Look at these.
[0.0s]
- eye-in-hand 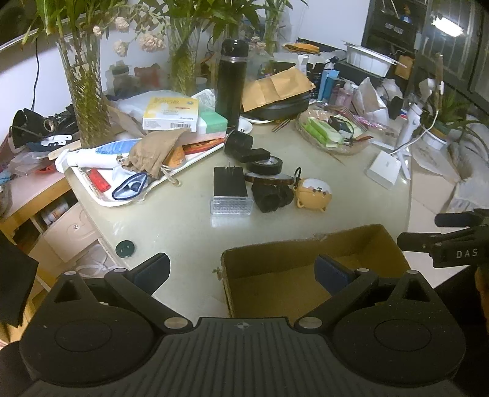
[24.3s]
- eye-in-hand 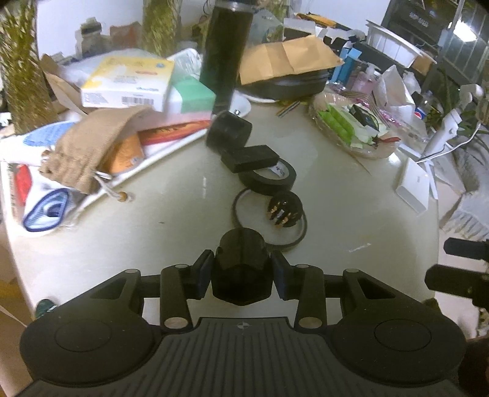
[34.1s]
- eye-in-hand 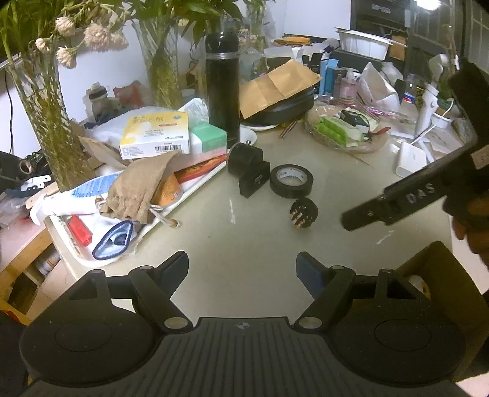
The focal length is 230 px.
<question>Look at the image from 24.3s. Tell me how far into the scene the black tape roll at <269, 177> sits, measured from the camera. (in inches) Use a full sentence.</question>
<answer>The distance between the lens and the black tape roll at <269, 177> is 11.1 in.</answer>
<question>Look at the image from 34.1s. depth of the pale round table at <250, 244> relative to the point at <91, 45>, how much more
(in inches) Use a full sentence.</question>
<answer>Seen from the camera, the pale round table at <250, 244> lies further off than the point at <91, 45> by about 7.0 in.</answer>
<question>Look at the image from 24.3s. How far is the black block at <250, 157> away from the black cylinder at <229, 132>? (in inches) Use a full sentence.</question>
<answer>Taking depth into account, the black block at <250, 157> and the black cylinder at <229, 132> are 1.7 in apart.</answer>
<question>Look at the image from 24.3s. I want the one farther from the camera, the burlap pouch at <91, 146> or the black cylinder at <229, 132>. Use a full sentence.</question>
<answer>Comparing the black cylinder at <229, 132> and the burlap pouch at <91, 146>, the more distant object is the black cylinder.</answer>
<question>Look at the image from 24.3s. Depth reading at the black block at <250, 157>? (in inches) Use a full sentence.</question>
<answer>The black block at <250, 157> is at a depth of 10.4 in.</answer>
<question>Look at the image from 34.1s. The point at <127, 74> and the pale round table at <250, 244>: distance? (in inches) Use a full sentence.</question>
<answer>The actual distance between the point at <127, 74> and the pale round table at <250, 244> is close to 33.5 in.</answer>
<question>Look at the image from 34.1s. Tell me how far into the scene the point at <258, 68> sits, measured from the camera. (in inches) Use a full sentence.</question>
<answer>The range from the camera to the point at <258, 68> is 24.9 in.</answer>
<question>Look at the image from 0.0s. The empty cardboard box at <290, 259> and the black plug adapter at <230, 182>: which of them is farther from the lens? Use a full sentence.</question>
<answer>Between the empty cardboard box at <290, 259> and the black plug adapter at <230, 182>, the one lying at greater depth is the black plug adapter.</answer>
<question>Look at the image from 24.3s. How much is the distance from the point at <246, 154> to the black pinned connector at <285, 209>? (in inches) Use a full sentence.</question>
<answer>The distance separating the point at <246, 154> and the black pinned connector at <285, 209> is roughly 3.1 in.</answer>
